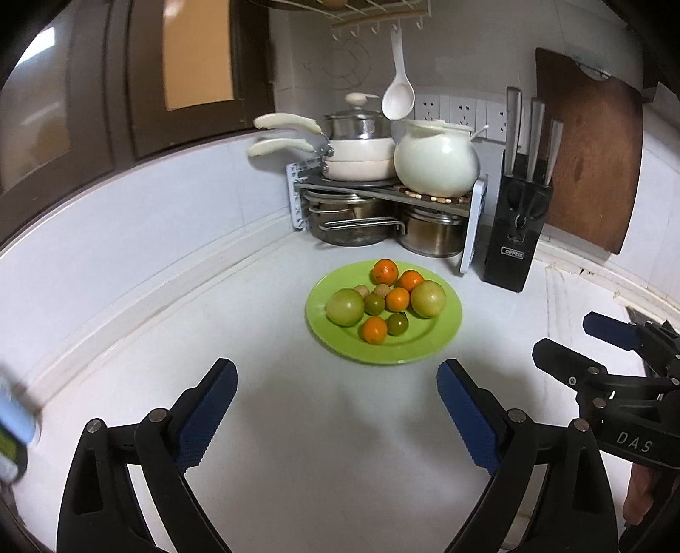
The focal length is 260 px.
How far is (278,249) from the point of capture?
55.4 centimetres

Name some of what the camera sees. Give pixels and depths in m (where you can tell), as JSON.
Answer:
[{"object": "white pot", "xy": [436, 160], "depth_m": 0.346}, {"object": "ladle", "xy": [398, 100], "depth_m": 0.402}, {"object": "rack", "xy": [383, 192], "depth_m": 0.437}, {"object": "lime green plate", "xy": [442, 340], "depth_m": 0.294}, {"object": "black knife block", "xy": [519, 234], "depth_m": 0.344}, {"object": "wooden board", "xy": [591, 162]}]

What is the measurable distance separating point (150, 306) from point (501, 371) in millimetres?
546

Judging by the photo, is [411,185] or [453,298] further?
[411,185]

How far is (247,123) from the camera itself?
19.00 inches

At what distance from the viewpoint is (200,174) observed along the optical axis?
39.2 cm

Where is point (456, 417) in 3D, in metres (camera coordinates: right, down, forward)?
(0.047, 0.050, 0.086)

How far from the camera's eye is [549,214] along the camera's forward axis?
1.298 feet

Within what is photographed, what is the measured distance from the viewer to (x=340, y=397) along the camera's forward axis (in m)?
0.26

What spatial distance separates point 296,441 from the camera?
8.72 inches

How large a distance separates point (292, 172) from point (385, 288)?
33.5cm

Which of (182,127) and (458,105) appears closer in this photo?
(182,127)

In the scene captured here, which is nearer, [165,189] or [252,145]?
[165,189]

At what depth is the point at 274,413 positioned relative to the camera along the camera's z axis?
24.8cm

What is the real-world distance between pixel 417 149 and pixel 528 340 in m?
0.33

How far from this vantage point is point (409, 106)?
1.278 ft

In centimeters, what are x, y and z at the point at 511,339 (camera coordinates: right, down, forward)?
(24.4, 7.1, 30.3)

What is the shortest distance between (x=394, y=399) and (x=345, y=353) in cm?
7.5
